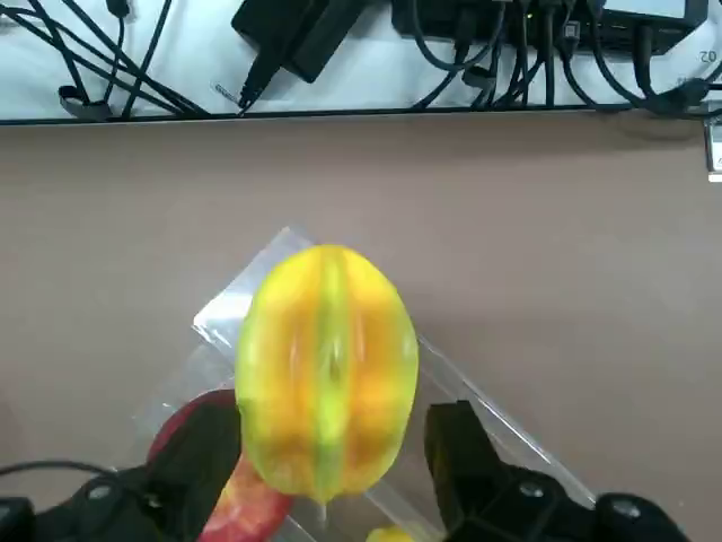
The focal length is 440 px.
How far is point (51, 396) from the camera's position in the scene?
0.35 meters

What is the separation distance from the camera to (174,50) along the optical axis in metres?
0.38

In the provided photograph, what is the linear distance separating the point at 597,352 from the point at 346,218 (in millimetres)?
245

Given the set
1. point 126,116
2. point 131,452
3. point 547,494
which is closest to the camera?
point 547,494

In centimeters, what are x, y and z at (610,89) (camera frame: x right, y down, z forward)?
(22.3, -16.8, 39.1)

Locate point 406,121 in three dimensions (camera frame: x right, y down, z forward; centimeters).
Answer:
(3.7, -13.5, 38.2)

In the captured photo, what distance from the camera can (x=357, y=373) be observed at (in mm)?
146

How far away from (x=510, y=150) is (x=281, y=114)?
0.20 metres

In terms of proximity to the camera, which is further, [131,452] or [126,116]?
[126,116]

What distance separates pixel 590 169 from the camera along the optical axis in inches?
15.23

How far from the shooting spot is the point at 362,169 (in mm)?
378

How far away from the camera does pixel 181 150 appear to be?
0.37 meters

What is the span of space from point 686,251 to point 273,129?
1.248 feet

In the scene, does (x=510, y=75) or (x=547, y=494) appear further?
(x=510, y=75)

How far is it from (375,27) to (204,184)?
206 millimetres

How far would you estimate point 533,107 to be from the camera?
1.280ft

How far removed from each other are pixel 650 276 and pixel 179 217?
0.41 metres

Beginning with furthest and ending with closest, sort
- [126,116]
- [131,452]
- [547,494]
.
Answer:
[126,116], [131,452], [547,494]

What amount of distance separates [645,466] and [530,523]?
37.0 cm

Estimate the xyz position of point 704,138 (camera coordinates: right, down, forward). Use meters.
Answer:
(0.310, -0.125, 0.394)

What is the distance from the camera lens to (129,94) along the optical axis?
0.38 m

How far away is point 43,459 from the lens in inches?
13.78

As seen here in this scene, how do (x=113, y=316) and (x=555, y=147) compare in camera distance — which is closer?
(x=113, y=316)
